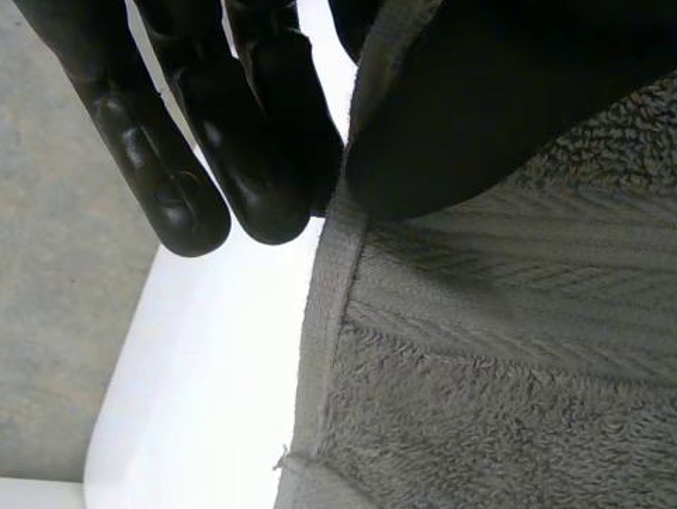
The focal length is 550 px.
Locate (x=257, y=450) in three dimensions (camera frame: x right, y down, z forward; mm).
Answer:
(-41, 100, 281)

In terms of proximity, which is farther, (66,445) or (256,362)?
(66,445)

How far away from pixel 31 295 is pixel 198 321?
0.724 ft

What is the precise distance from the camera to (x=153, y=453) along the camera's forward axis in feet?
1.328

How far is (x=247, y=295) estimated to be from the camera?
1.133ft

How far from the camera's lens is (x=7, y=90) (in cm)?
47.7

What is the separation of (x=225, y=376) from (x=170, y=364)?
10.8 centimetres

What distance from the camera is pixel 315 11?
0.384 m

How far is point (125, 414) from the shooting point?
491 millimetres

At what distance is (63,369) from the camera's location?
1.790 feet

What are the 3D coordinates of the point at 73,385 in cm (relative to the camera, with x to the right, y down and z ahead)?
(-26.6, 13.2, 55.4)

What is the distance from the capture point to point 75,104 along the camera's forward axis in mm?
504

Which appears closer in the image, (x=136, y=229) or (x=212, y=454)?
(x=212, y=454)

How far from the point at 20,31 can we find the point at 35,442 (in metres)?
0.388

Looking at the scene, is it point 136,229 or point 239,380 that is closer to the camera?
point 239,380

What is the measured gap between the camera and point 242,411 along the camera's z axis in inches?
12.15

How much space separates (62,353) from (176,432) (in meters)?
0.230
